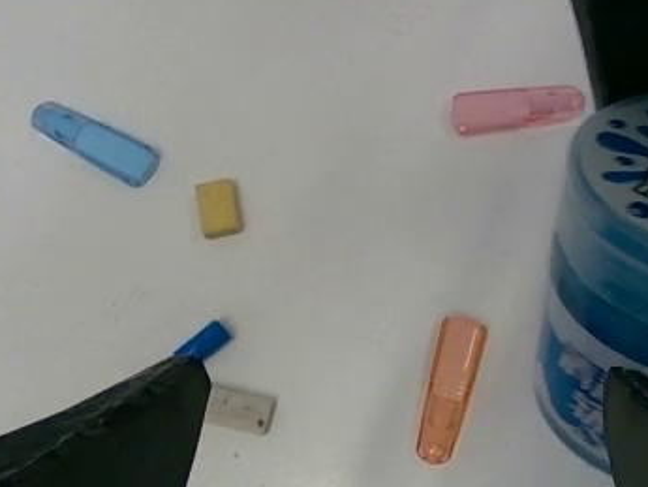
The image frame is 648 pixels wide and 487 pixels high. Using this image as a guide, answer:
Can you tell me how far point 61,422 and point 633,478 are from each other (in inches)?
3.62

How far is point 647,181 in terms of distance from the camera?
0.450 feet

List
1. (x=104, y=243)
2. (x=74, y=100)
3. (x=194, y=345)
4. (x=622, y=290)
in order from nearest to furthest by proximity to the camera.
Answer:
(x=622, y=290) → (x=194, y=345) → (x=104, y=243) → (x=74, y=100)

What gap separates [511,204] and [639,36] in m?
0.302

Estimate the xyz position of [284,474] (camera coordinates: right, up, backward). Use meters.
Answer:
(-0.022, -0.131, -0.417)

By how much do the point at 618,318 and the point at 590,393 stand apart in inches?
0.87

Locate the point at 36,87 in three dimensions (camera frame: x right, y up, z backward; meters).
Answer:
(-0.183, 0.100, -0.514)

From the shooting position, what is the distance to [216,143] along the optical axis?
48.7 cm

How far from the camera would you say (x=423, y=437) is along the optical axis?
0.406 meters

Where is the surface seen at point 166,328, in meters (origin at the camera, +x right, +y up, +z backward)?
(-0.092, -0.051, -0.452)

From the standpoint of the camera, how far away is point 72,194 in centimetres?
48.7

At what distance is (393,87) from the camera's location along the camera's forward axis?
486 millimetres

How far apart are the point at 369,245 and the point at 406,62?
128 millimetres

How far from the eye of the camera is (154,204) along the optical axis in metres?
0.479

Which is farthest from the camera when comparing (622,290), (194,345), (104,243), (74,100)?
(74,100)

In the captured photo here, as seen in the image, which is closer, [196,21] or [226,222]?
[226,222]

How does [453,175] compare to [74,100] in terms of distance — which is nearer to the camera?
[453,175]

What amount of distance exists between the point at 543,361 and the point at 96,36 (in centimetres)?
43.8

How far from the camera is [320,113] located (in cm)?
48.6

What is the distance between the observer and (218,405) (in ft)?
1.388

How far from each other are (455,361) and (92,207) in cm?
24.3

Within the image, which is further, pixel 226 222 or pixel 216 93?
pixel 216 93

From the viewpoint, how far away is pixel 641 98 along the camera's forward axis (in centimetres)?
16.1
